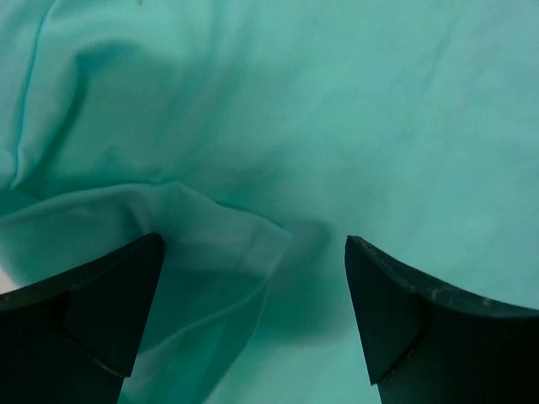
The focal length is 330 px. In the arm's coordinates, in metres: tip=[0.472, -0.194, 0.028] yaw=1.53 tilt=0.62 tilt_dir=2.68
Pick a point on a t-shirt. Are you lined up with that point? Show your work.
T-shirt: at (210, 227)
Where the gripper would land if it went straight down: (248, 237)
Error right in the picture ~ -0.017 m
Error up in the picture ~ 0.007 m
Picture right, in the arm's axes = (cos(yaw), sin(yaw)) = (cos(1.53), sin(1.53)) = (0.041, 0.999)
Picture up, in the arm's axes = (-sin(yaw), cos(yaw)) = (-0.999, 0.041)
Move = error right * picture right + error up * picture up = -0.017 * (0.041, 0.999) + 0.007 * (-0.999, 0.041) = (-0.008, -0.017) m
Goal = tip + move = (0.472, -0.194) + (-0.008, -0.017) = (0.464, -0.211) m
Length of the move = sqrt((-0.008)**2 + (-0.017)**2) = 0.019 m
Lined up (within 0.02 m)? 0.019 < 0.02, so yes
